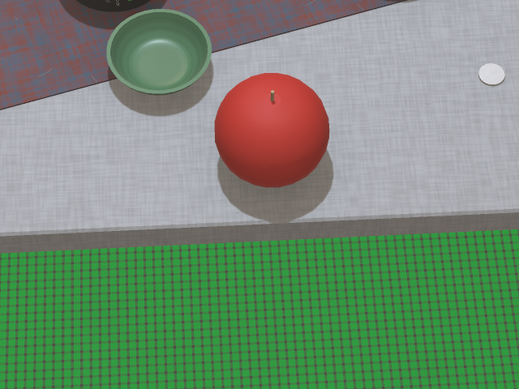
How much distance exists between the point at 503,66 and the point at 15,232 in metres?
0.393

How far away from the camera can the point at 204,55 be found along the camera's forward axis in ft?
4.267

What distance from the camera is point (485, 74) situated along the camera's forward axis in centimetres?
131.1

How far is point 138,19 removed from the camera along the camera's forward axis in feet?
4.314

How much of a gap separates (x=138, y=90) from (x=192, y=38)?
0.069 meters

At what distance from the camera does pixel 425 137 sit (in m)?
1.283

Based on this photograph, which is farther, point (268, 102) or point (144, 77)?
point (144, 77)

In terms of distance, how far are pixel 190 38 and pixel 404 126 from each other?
178 millimetres

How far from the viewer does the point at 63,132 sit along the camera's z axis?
1.284 metres

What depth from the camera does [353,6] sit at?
134.6cm

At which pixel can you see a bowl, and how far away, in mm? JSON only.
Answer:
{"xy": [159, 52], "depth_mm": 1317}

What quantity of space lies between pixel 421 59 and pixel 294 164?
170 millimetres

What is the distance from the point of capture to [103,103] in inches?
51.11

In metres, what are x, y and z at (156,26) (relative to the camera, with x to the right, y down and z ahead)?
(-0.079, -0.130, 1.321)

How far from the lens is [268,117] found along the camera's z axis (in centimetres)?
120.1

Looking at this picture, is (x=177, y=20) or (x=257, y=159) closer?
(x=257, y=159)

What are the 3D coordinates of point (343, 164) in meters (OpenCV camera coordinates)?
(0.062, -0.023, 1.270)
